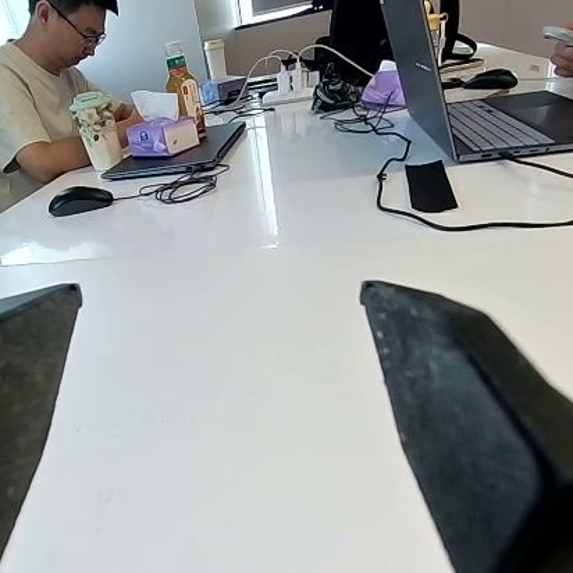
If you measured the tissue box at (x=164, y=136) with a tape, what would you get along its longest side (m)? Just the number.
0.139
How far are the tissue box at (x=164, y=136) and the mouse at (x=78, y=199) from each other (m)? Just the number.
0.222
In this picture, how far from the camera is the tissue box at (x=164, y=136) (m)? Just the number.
0.809
